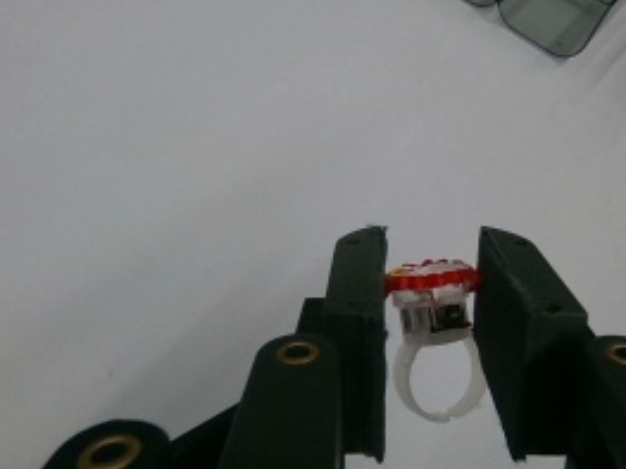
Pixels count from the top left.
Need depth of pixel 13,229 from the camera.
231 mm
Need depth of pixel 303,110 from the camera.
271 mm
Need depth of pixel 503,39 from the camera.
308 mm
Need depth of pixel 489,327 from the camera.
89 mm
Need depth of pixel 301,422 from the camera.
57 mm
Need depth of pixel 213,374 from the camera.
206 mm
